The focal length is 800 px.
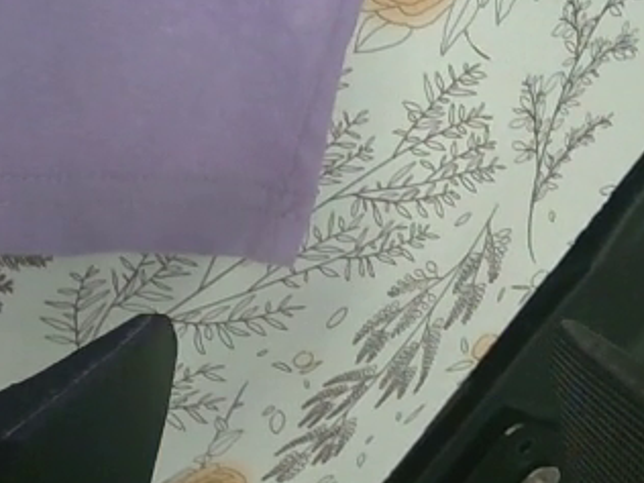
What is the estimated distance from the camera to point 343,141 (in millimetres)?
207

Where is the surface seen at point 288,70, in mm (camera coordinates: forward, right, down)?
(192, -8, -41)

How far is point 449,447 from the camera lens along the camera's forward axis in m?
0.288

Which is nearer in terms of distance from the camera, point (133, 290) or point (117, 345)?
point (117, 345)

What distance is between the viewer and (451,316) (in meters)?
0.254

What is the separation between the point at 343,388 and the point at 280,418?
22mm

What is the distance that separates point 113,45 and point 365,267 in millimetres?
95

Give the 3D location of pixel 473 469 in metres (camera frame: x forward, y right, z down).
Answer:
(0.296, 0.057, 0.085)

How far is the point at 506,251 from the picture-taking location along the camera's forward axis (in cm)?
25.0

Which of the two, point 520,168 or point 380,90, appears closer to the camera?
point 380,90

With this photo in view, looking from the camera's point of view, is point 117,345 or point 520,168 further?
point 520,168

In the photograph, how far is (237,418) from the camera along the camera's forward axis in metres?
0.241

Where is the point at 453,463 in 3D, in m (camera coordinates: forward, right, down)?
(0.295, 0.049, 0.082)

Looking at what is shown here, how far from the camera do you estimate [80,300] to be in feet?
0.660

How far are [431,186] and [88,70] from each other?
9.8cm

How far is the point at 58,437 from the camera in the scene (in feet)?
0.326

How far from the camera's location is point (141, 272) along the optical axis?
0.669 feet

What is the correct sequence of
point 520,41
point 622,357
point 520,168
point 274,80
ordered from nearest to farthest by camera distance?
1. point 622,357
2. point 274,80
3. point 520,41
4. point 520,168

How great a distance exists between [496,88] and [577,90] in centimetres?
2.9

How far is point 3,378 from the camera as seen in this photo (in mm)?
204

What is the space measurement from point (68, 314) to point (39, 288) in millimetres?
11

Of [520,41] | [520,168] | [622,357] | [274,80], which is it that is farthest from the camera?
[520,168]
